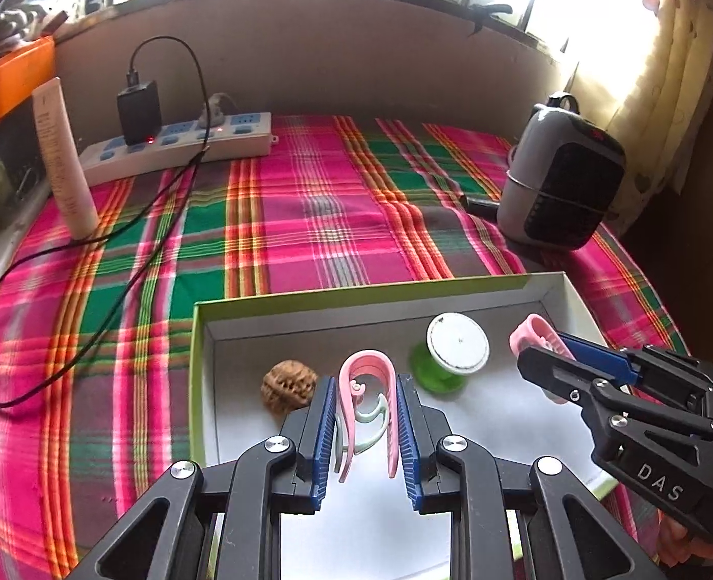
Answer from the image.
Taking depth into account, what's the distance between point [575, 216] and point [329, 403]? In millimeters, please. 267 mm
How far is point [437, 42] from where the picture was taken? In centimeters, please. 38.1 cm
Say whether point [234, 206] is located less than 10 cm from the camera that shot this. nope
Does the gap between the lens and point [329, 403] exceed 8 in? nope
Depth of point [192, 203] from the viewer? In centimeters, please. 24.0 cm
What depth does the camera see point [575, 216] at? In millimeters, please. 230 mm
